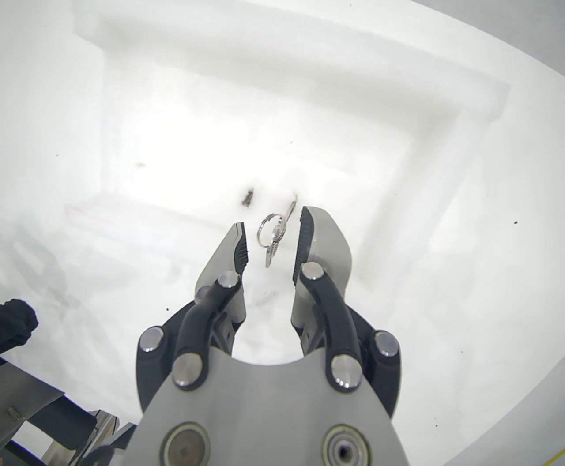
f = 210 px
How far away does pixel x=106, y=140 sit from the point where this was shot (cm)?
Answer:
It's roughly 18.2 centimetres from the lens.
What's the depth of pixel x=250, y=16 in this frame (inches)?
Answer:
Roughly 5.5 inches from the viewpoint.
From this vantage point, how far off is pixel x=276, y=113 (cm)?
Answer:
Roughly 15.3 centimetres from the viewpoint.
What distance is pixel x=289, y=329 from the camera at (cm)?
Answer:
Roughly 22.4 centimetres from the viewpoint.
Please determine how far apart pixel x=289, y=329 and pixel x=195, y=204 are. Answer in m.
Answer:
Best guess: 0.160 metres.
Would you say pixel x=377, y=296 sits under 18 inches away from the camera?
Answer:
yes
